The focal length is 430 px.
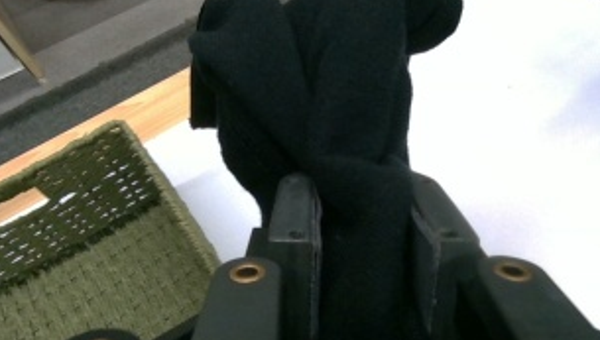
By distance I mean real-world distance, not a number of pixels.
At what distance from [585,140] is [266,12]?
1.519ft

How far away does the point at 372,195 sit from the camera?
3.68 inches

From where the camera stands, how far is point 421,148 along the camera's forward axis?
0.463 metres

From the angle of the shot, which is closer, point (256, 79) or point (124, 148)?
point (256, 79)

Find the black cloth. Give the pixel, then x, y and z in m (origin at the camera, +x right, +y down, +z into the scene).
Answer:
[337, 91], at (0.009, -0.019, 0.105)

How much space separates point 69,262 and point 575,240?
48.3 centimetres

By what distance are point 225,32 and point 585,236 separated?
0.416 m

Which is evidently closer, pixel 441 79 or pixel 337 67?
pixel 337 67

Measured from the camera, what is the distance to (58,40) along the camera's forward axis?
1.535 metres

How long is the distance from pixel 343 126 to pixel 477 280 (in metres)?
0.049

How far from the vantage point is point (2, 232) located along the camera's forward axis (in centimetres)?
36.3

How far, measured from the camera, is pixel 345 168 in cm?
9.6

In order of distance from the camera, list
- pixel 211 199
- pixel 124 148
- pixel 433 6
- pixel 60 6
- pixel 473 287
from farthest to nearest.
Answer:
pixel 60 6 → pixel 211 199 → pixel 124 148 → pixel 433 6 → pixel 473 287

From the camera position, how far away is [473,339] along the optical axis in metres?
0.070

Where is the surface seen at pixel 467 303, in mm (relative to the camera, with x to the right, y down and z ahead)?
(29, 23, 72)

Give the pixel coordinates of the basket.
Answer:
(42, 270)

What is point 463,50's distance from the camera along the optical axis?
0.540m

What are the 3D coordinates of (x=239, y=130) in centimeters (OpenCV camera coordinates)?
(-1.8, -1.1, 12.5)

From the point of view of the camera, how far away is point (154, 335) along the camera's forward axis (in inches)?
14.47
